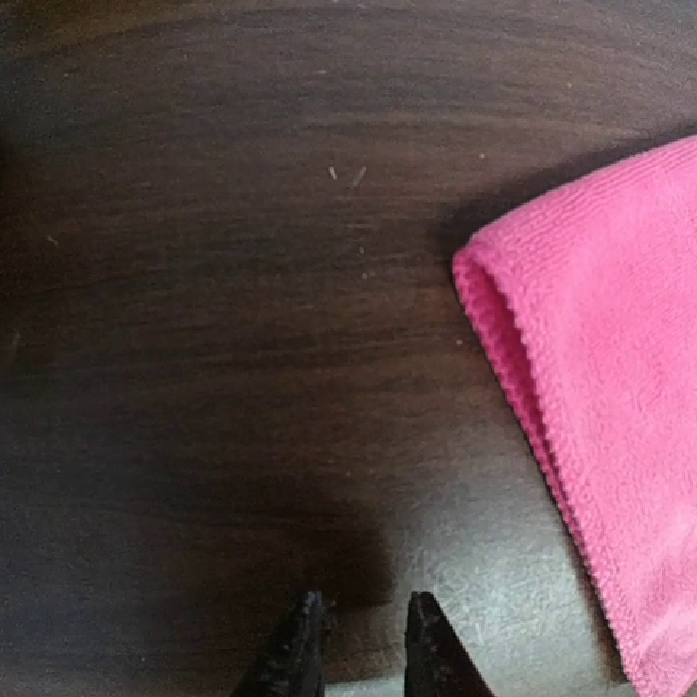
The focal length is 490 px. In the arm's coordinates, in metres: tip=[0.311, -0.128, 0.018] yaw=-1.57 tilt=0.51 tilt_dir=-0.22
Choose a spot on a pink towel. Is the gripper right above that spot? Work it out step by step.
Pink towel: pixel (638, 301)
Going straight down, the gripper lands at: (357, 598)
Offset right in the picture ≈ 0.071 m
Offset up in the picture ≈ 0.071 m
Picture right, in the arm's axes = (cos(yaw), sin(yaw)) = (cos(-1.57), sin(-1.57)) = (0.001, -1.000)
Picture up, in the arm's axes = (-sin(yaw), cos(yaw)) = (1.000, 0.001)
Move = offset right × picture right + offset up × picture up = 0.071 × (0.001, -1.000) + 0.071 × (1.000, 0.001) = (0.071, -0.071) m
Target = tip + move = (0.311, -0.128) + (0.071, -0.071) = (0.382, -0.199) m
Distance to move = √(0.071² + (-0.071)²) = 0.100 m
Lined up (within 0.02 m)? 0.100 ≥ 0.02, so no
